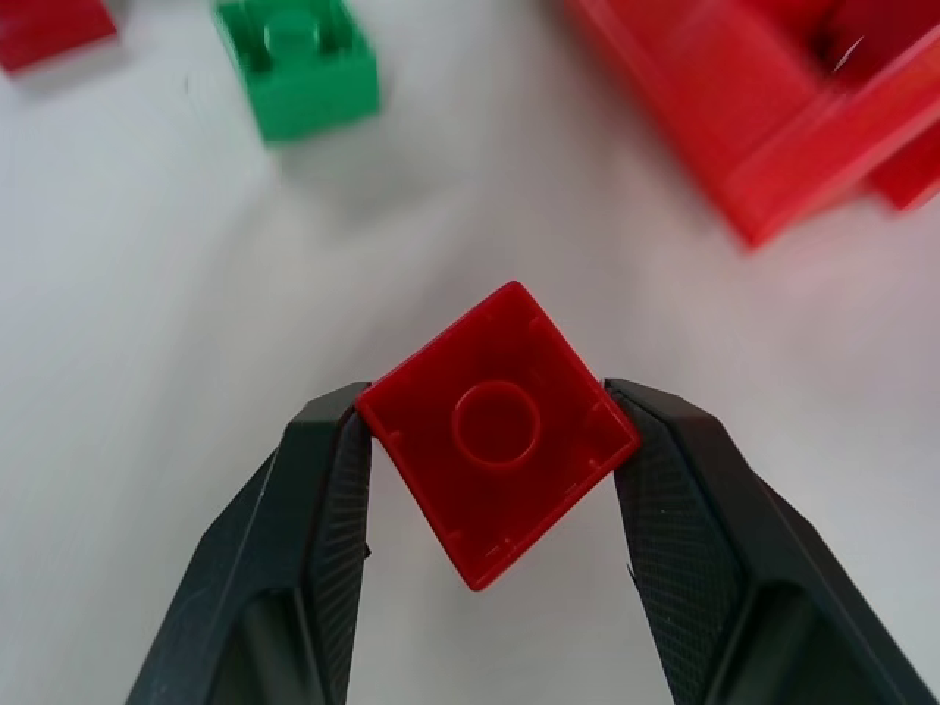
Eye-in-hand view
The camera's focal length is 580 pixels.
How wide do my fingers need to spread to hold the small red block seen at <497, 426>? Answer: 32 millimeters
